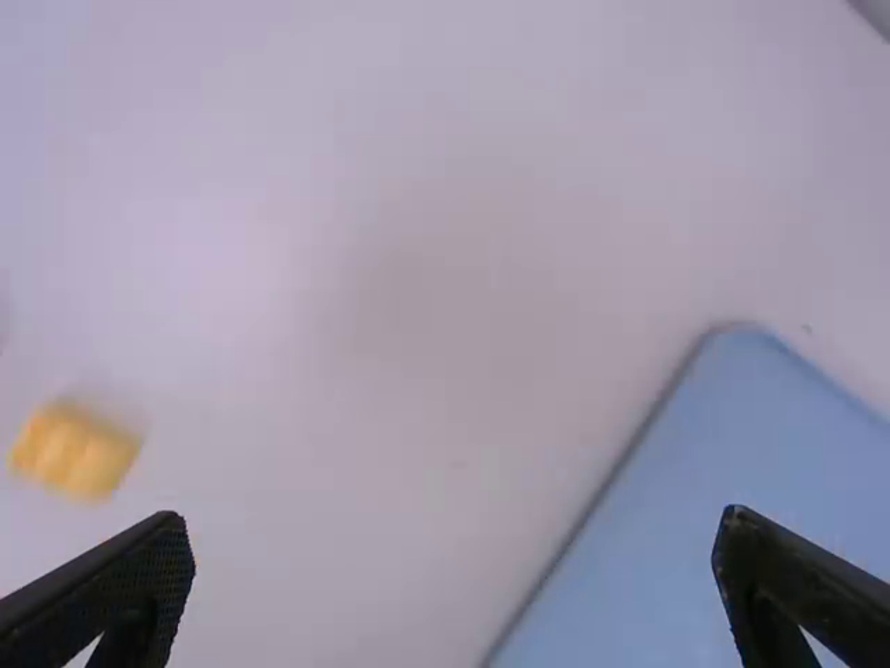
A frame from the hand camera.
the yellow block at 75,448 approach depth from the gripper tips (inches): 6
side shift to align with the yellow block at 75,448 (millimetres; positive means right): -185
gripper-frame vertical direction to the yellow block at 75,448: down
